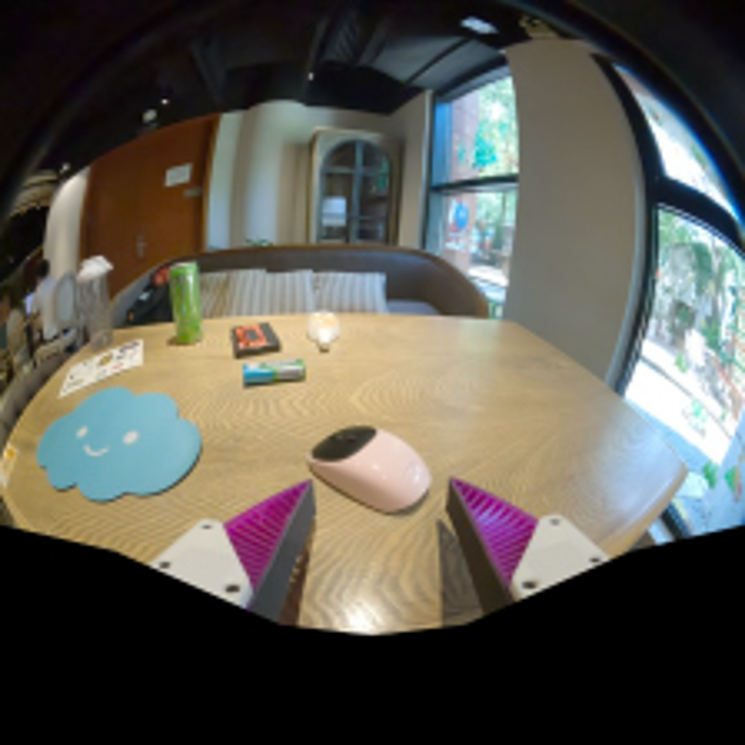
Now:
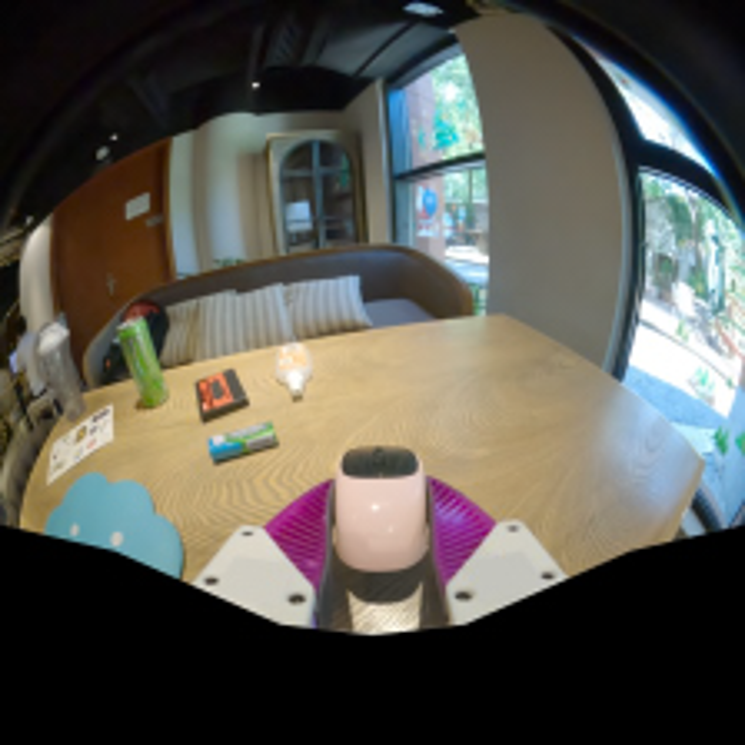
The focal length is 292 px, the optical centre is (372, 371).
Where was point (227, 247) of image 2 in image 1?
[260, 230]
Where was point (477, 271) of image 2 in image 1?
[496, 291]
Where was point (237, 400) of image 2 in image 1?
[271, 344]
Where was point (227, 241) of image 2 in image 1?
[261, 224]
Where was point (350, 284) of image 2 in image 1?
[376, 280]
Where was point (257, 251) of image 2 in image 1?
[289, 238]
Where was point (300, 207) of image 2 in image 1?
[337, 203]
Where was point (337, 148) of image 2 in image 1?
[380, 151]
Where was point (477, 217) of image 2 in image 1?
[505, 240]
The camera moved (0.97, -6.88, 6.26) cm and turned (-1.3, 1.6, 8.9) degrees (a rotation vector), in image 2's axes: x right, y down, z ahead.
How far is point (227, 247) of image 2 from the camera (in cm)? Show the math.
Same point in image 1: (260, 230)
Lens distortion: too large to triangulate
Estimated depth ≈ 228.0 cm
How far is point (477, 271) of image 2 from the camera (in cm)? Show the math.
Same point in image 1: (496, 291)
Lens distortion: too large to triangulate
Estimated depth ≈ 157.7 cm
